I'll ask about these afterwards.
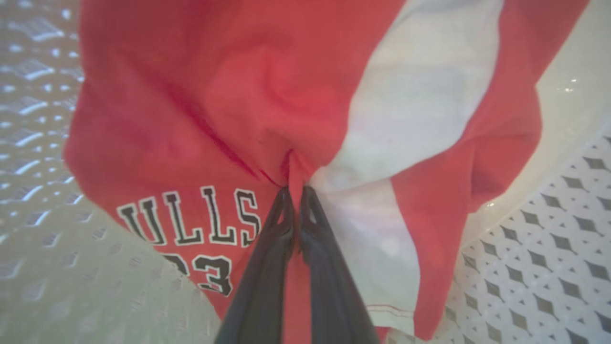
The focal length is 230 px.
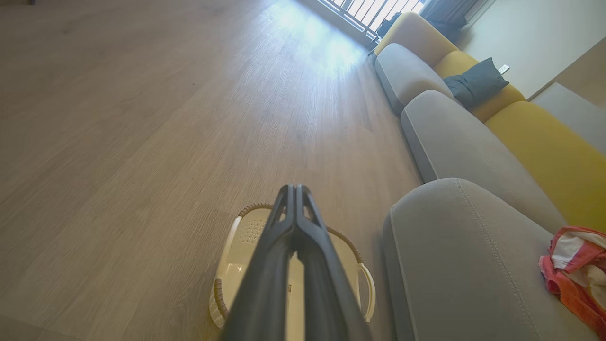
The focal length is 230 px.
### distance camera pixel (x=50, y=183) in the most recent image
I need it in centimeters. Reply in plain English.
Seen from the camera, pixel (x=50, y=183) in the most recent image lies at a depth of 43.2 centimetres.

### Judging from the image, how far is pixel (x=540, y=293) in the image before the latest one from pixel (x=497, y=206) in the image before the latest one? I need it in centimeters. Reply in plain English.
Measured in 3D, the distance from pixel (x=540, y=293) in the image before the latest one to pixel (x=497, y=206) in the image before the latest one is 4.4 centimetres.

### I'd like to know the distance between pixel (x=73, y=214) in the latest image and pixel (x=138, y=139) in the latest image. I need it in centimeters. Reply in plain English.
As the crow flies, pixel (x=73, y=214) in the latest image to pixel (x=138, y=139) in the latest image is 23.3 centimetres.

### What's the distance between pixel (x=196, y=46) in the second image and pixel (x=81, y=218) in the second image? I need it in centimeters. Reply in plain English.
The real-world distance between pixel (x=196, y=46) in the second image and pixel (x=81, y=218) in the second image is approximately 85.6 centimetres.

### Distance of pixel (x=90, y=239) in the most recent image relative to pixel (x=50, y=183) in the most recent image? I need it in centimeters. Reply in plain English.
The direct distance between pixel (x=50, y=183) in the most recent image and pixel (x=90, y=239) in the most recent image works out to 14.8 centimetres.

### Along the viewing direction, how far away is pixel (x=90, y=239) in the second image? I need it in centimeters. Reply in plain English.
The distance from the camera to pixel (x=90, y=239) in the second image is 40.9 centimetres.

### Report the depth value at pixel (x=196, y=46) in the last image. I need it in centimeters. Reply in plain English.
The camera is separated from pixel (x=196, y=46) in the last image by 101.0 centimetres.

